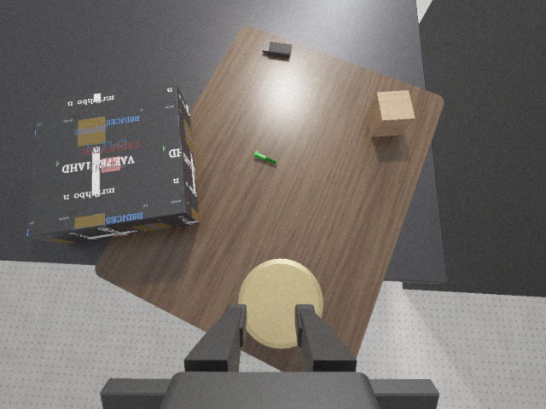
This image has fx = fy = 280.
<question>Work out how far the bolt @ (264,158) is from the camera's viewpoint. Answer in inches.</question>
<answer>14.6in</answer>
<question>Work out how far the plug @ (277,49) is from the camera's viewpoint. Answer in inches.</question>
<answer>16.3in</answer>
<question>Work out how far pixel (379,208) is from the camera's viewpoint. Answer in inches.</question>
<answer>14.1in</answer>
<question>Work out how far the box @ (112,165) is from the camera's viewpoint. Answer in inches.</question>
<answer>12.3in</answer>
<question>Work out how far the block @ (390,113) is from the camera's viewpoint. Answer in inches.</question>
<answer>13.7in</answer>
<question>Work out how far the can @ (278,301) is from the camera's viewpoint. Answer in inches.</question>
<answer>8.4in</answer>
